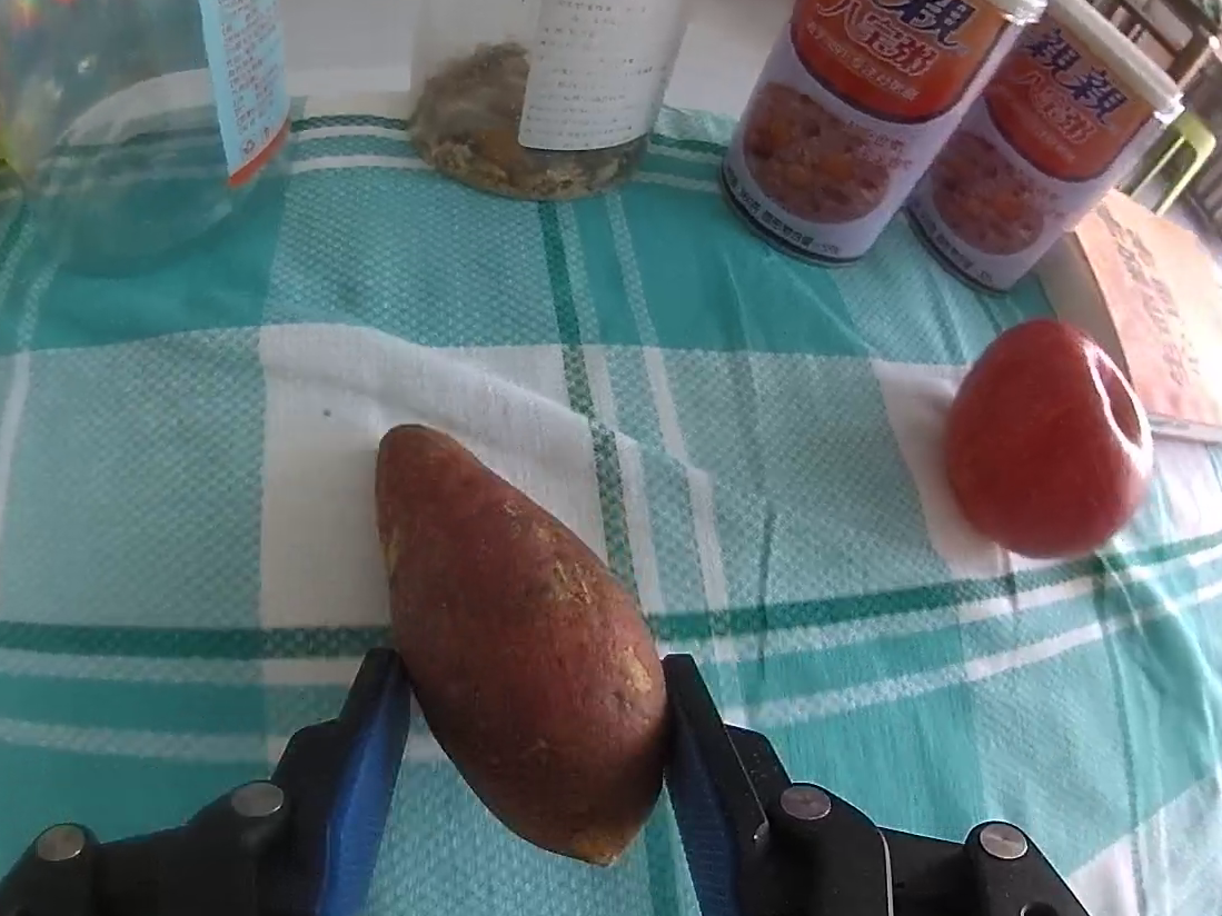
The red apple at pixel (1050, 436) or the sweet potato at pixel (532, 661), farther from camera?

The red apple.

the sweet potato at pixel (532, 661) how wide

1.5 inches.

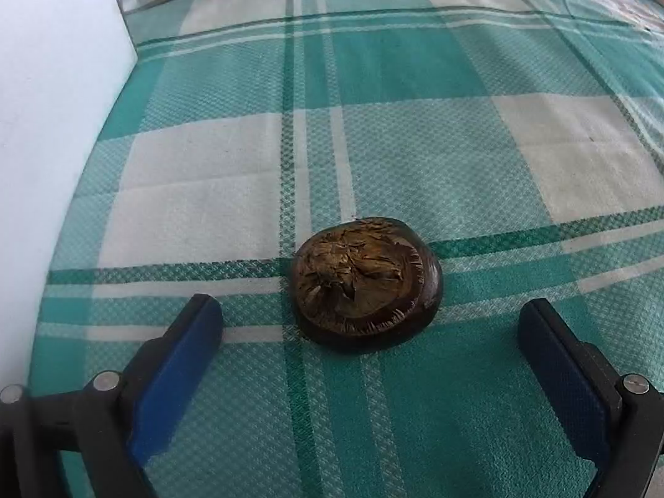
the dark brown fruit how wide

1.6 inches.

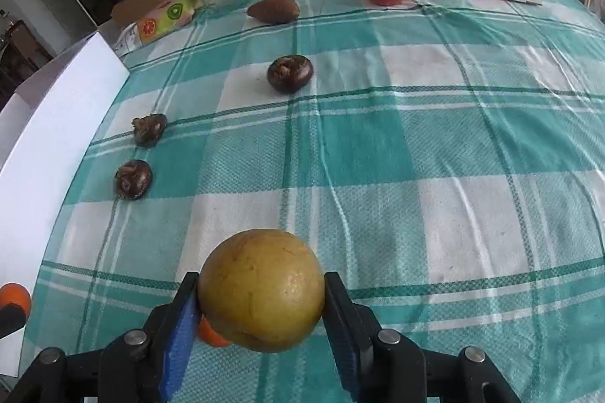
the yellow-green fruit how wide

1.8 inches.

